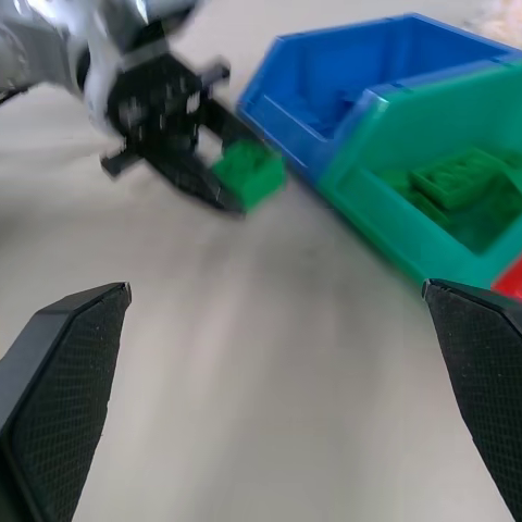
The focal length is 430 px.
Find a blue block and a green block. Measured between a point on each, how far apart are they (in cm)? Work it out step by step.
Blue block: at (313, 87), depth ≈ 34.8 cm
Green block: at (248, 169), depth ≈ 24.6 cm
Offset in the image plane ≈ 10.1 cm
Depth offset = 34.8 − 24.6 = 10.2 cm
Straight-line distance = √(offset in the image plane² + depth offset²) = √(10.1² + 10.2²) = 14.4 cm
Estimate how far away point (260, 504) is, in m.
0.170
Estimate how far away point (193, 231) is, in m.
0.292
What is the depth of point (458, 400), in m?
0.087
